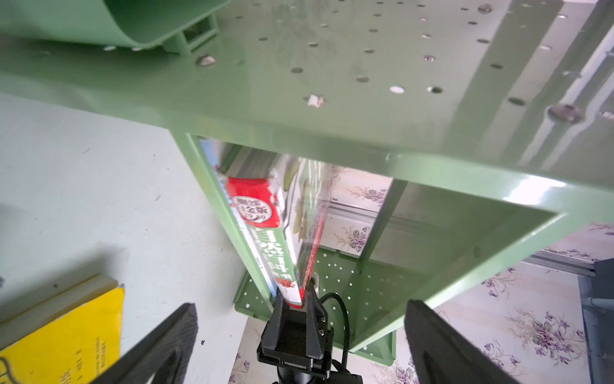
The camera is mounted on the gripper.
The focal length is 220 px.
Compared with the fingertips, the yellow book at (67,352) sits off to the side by 177 mm left.
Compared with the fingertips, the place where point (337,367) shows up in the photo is lower.
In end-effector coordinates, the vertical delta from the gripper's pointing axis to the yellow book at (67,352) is 87 mm down.
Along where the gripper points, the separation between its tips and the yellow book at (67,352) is 30 mm.
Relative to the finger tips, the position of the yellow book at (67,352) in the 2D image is lower.
